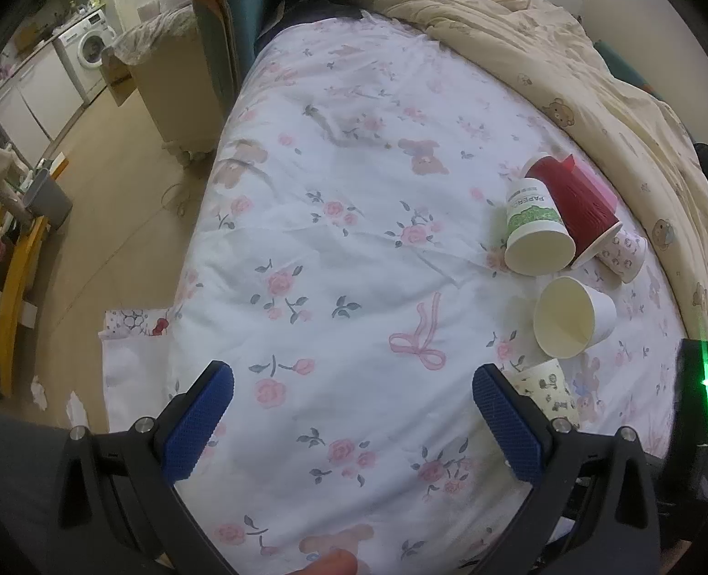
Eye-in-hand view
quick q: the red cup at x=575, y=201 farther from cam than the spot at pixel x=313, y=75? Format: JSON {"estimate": false}
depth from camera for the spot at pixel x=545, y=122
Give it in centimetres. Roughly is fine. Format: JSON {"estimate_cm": 35}
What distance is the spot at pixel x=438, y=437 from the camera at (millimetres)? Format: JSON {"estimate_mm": 182}
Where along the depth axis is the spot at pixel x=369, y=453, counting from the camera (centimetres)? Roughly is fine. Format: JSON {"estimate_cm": 17}
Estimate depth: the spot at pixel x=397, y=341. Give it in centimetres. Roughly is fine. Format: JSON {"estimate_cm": 21}
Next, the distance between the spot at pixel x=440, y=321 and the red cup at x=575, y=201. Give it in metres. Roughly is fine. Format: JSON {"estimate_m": 0.20}
